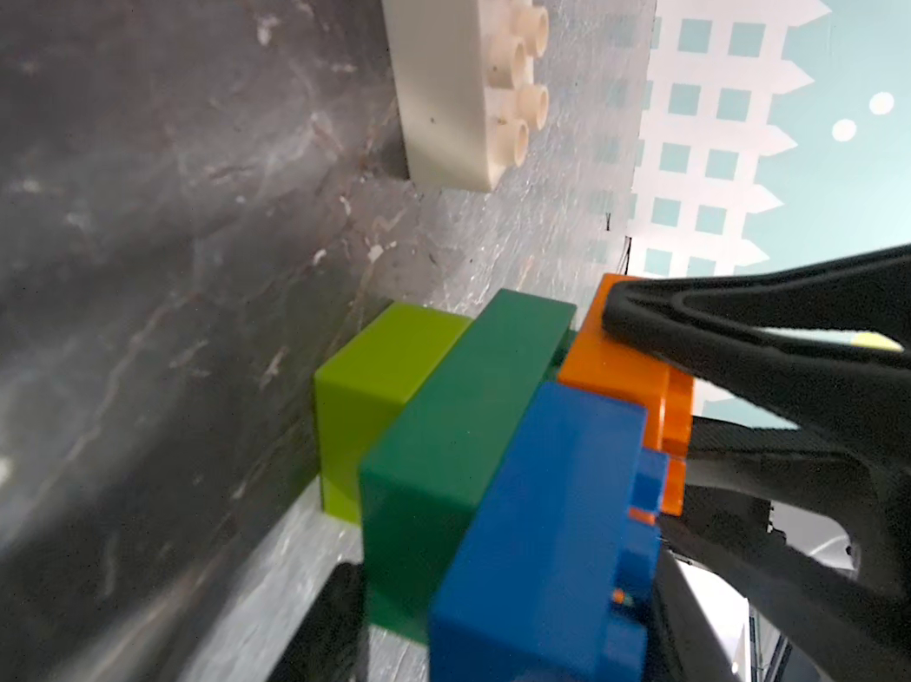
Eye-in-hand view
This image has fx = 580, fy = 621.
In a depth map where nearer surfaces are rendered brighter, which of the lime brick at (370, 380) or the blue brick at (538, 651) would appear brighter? the blue brick
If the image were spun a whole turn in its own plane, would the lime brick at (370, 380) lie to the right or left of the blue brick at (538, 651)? left
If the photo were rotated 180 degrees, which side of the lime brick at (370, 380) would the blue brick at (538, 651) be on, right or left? left
